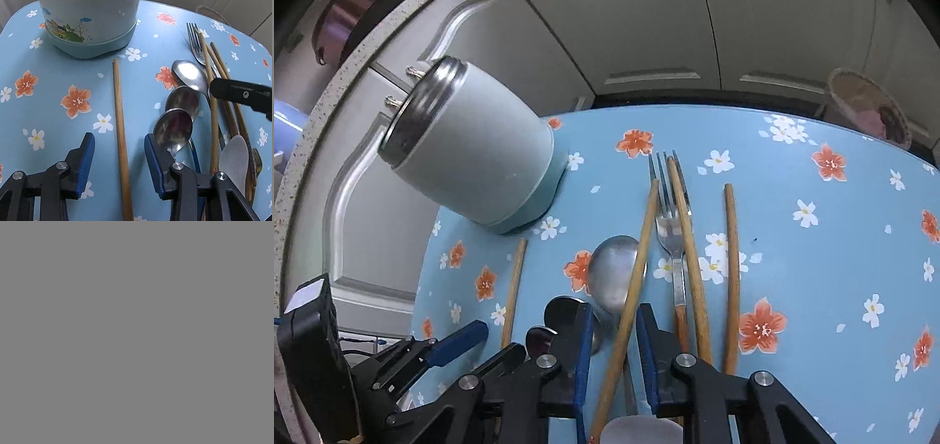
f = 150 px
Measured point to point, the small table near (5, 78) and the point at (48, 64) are 5.9cm apart.
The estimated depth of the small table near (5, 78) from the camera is 12.3cm.
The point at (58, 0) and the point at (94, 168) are 14.1cm apart.
